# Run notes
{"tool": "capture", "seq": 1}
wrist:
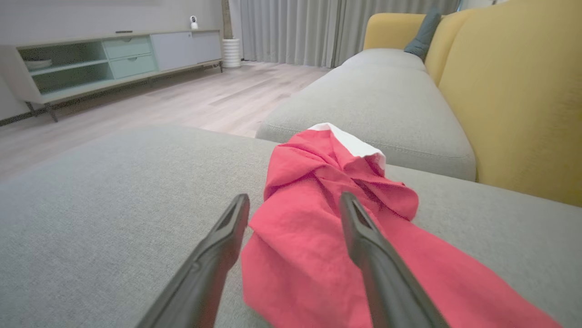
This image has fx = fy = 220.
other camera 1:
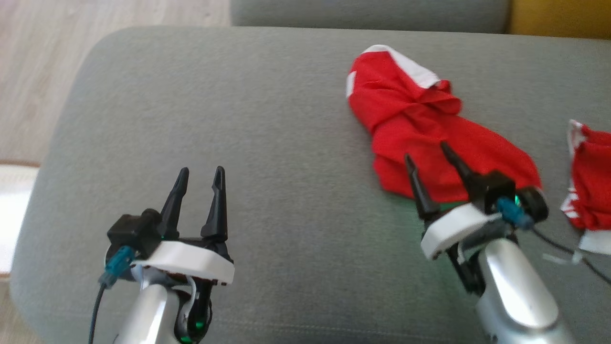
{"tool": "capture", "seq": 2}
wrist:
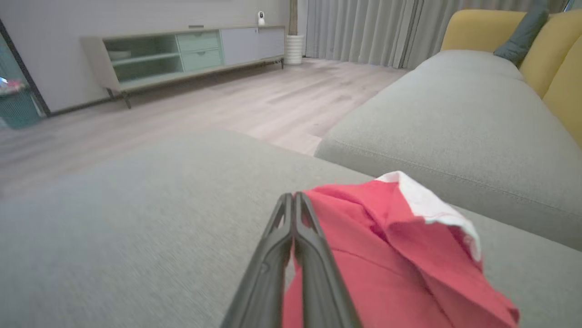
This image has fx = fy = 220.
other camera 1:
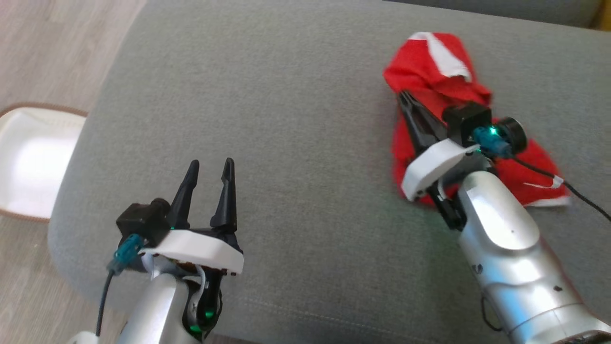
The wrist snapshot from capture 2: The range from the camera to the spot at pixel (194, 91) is two hundred nine centimetres.
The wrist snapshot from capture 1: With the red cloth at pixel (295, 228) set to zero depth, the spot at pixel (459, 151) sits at thirty-three centimetres.
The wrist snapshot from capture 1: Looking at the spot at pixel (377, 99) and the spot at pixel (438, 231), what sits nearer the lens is the spot at pixel (438, 231).
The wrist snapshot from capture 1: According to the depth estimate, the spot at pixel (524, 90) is forty-one centimetres from the camera.
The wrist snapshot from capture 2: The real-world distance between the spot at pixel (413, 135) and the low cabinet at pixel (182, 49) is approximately two hundred eleven centimetres.
